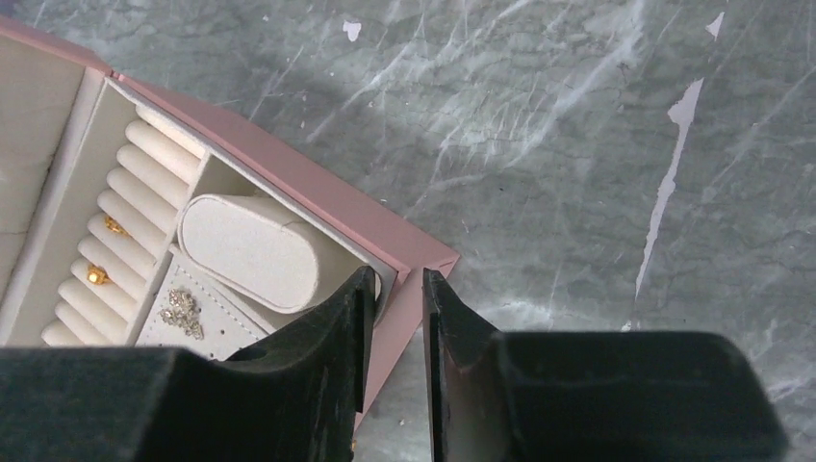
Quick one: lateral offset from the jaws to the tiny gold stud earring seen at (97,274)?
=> About 15.7 centimetres left.
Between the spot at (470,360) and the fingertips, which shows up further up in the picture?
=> The fingertips are further up in the picture.
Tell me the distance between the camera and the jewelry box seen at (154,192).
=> Maybe 20.1 centimetres.
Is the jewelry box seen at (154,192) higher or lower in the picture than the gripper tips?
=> The jewelry box seen at (154,192) is higher in the picture.
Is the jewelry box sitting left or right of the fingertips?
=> Left, as far as I can tell.
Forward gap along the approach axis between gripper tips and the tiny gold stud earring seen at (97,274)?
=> Estimated 3.6 centimetres.
